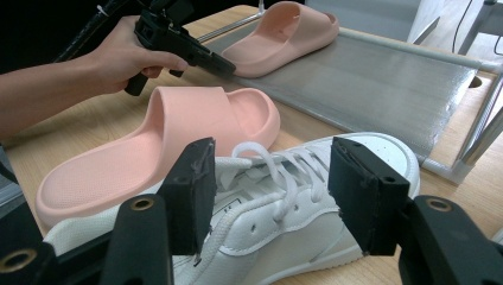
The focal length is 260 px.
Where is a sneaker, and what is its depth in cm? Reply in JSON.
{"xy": [280, 236], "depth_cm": 13.8}
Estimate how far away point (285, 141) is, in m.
0.307
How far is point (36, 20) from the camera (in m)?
0.738
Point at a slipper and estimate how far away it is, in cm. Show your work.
Position in the image: (192, 113)
Edges: (42, 183), (267, 96)
Size in pixels = √((267 − 42)² + (183 − 96)²) = 241 px
Physical size ≈ 24.4 cm
Distance = focal length × physical size / size in pixels = 260 × 24.4 / 241 = 26.3 cm
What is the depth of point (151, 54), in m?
0.310
